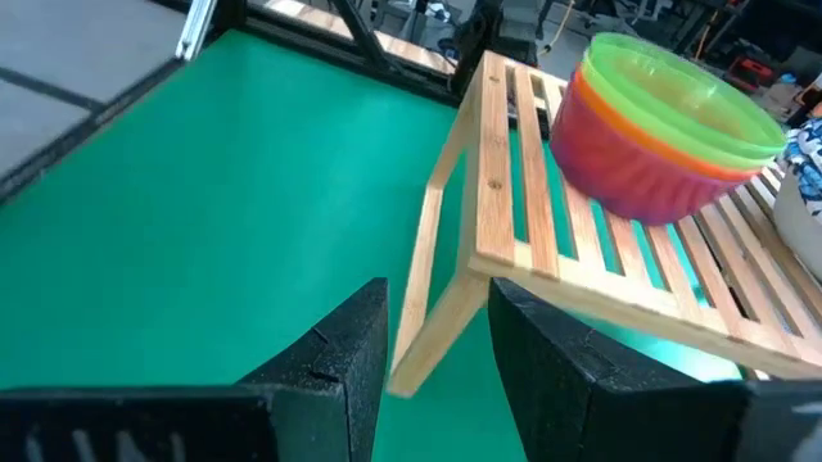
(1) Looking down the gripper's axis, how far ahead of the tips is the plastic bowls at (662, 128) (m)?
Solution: About 0.117 metres
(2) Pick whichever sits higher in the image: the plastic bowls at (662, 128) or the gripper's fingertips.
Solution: The plastic bowls at (662, 128)
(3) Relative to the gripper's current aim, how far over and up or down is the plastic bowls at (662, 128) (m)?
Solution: Right 0.116 metres / up 0.030 metres
